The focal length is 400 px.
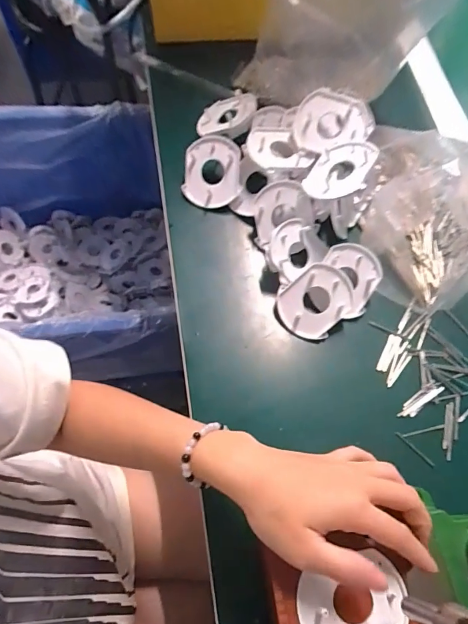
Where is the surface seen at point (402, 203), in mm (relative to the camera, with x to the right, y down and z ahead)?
(185, -116, 457)

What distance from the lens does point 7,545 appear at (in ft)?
0.991

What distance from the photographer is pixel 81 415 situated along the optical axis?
1.027ft

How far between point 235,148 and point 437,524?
1.329 ft

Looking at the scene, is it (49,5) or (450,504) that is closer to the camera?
(450,504)

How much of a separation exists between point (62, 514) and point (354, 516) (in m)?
0.276

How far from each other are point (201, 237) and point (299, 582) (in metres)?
0.328

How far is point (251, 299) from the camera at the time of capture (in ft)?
1.337

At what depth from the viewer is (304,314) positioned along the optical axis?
390 mm

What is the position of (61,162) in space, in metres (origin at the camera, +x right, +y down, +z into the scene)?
(-0.308, -0.261, 0.752)

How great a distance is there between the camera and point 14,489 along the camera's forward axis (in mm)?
294

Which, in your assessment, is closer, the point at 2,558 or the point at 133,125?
the point at 2,558

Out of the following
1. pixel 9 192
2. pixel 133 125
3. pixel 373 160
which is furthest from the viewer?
pixel 9 192

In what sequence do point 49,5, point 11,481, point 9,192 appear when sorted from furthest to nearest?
point 49,5 → point 9,192 → point 11,481

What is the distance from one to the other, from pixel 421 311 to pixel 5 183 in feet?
2.477

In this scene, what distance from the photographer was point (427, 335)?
39.7 cm

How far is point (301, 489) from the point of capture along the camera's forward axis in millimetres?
235

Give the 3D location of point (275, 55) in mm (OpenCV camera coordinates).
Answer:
(48, -292, 502)

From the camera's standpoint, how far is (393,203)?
46.0 cm

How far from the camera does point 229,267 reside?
0.414 metres

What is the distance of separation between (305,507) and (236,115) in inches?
16.42

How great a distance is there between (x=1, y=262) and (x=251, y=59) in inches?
25.04

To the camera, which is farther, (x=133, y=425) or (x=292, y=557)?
(x=133, y=425)
